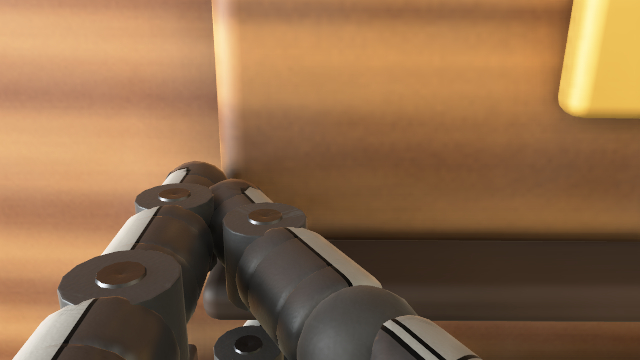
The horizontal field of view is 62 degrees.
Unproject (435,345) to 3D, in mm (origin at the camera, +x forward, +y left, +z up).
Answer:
(64, -14, -20)

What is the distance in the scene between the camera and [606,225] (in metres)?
0.145

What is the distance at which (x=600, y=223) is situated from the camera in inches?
5.70

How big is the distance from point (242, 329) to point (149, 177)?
0.079m

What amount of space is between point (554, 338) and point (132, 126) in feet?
0.581

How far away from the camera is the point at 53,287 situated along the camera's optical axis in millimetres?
200

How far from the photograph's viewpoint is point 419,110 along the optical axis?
0.134 meters

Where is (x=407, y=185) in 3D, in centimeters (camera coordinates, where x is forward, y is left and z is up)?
(14.1, -2.3, -0.1)

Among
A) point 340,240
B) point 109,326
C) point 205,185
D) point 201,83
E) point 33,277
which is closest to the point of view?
point 109,326

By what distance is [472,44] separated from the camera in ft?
0.421

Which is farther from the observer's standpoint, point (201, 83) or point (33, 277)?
point (33, 277)

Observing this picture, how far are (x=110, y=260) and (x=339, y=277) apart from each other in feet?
0.119

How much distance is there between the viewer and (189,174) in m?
0.126

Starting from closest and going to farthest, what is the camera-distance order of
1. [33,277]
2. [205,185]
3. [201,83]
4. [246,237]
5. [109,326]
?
1. [109,326]
2. [246,237]
3. [205,185]
4. [201,83]
5. [33,277]

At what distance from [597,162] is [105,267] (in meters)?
0.121

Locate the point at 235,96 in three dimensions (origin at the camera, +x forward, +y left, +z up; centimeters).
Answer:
(13.3, 2.1, 2.1)

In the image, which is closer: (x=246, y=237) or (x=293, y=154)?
(x=246, y=237)

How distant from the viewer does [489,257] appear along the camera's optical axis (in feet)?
0.440

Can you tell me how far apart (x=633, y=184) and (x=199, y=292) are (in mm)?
116

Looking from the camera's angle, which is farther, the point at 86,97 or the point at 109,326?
the point at 86,97

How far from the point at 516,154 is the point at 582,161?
0.058 feet

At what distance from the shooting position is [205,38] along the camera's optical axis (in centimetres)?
16.9

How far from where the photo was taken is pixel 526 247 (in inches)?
5.49
